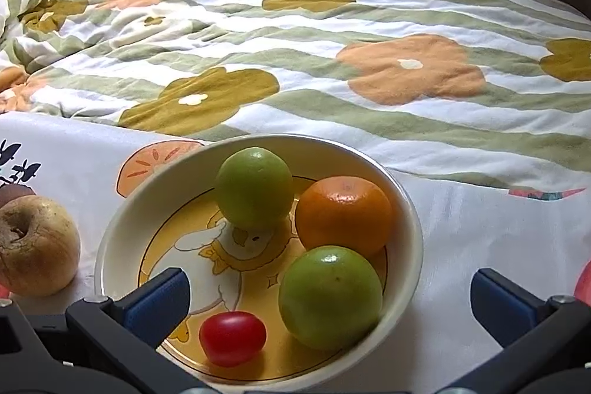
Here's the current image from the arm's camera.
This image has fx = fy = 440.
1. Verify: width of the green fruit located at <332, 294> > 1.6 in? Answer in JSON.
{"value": true}
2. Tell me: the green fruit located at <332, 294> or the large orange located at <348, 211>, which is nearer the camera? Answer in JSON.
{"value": "green fruit"}
